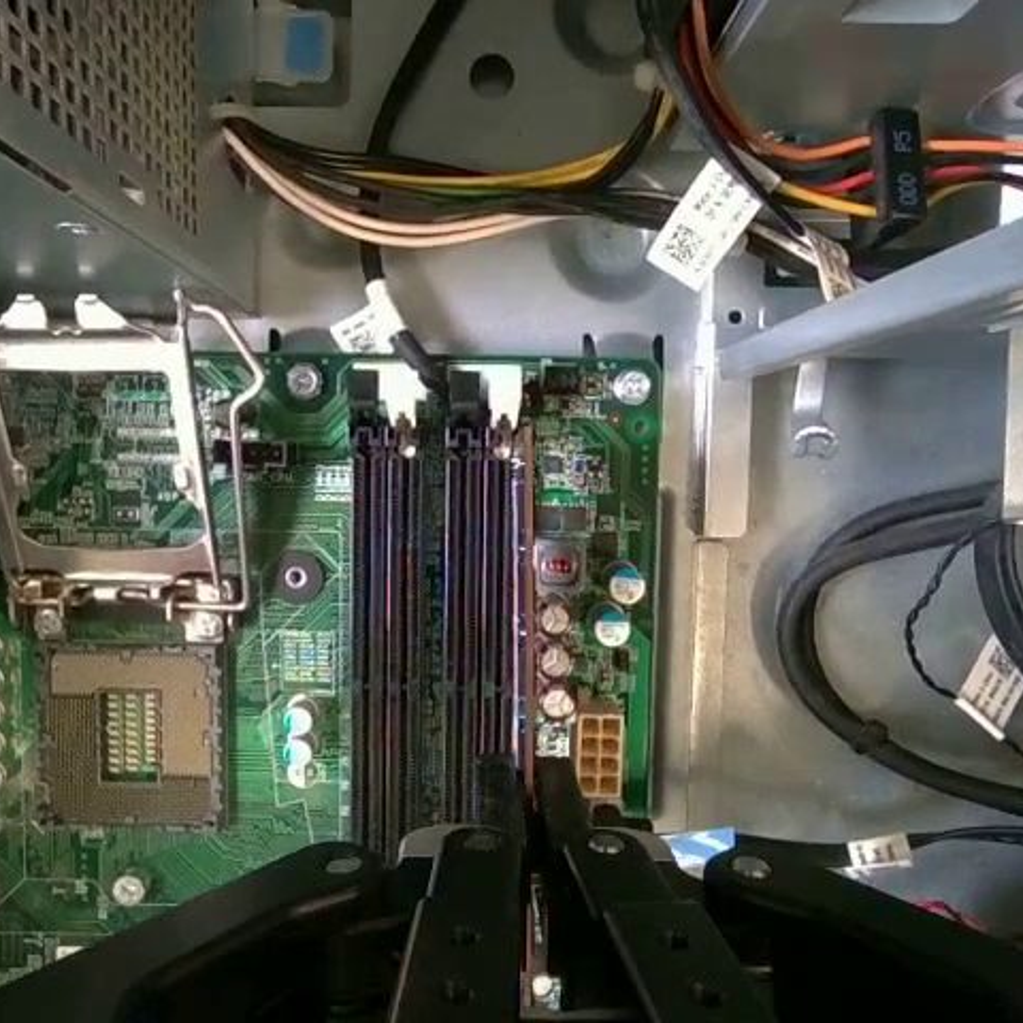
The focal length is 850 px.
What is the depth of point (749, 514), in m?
0.201
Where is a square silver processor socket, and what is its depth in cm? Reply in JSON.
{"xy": [137, 736], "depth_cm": 19.0}
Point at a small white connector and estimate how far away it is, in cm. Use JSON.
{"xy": [595, 747], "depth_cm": 18.1}
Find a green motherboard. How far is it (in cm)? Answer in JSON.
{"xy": [299, 642], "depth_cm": 18.9}
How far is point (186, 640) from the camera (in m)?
0.187
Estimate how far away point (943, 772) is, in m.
0.188
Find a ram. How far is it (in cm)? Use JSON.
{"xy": [525, 642], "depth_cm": 18.1}
